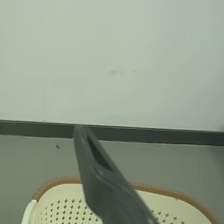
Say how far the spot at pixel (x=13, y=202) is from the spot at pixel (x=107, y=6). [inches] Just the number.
17.8

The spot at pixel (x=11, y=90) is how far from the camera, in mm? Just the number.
652

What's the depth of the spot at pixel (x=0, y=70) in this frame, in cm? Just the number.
61.5

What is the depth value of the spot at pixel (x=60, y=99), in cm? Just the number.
69.5

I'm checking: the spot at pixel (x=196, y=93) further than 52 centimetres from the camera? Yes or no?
Yes

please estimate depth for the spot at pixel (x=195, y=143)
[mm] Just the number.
842

